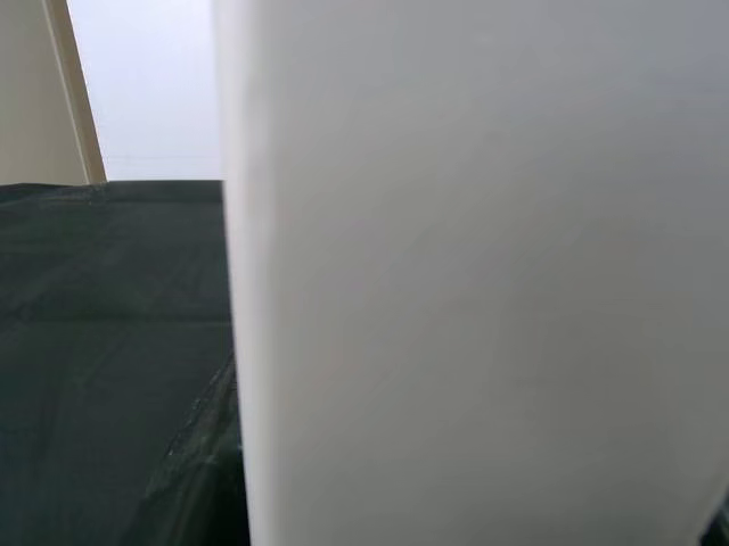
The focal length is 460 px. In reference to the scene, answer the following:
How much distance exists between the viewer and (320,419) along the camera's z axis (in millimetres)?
65

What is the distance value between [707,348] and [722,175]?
0.072 ft

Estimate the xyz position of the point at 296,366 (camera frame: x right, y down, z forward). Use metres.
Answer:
(-0.009, 0.013, 0.061)

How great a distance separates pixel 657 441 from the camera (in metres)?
0.07

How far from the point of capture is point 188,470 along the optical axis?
0.06 metres

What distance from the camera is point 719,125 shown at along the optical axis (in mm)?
47

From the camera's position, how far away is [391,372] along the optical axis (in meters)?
0.06

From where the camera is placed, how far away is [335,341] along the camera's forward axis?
61mm

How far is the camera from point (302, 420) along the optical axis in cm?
6.4

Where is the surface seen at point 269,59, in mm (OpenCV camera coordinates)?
(-10, -21, 47)

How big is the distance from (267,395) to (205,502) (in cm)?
1.7

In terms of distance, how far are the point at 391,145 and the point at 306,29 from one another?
14 millimetres

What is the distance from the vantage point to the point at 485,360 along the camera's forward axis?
0.06 meters

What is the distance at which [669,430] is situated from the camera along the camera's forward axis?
0.209 feet

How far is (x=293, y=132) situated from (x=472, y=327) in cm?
3.3

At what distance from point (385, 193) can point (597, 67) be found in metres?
0.03

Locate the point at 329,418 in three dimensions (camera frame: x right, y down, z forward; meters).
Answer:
(-0.005, 0.022, 0.065)
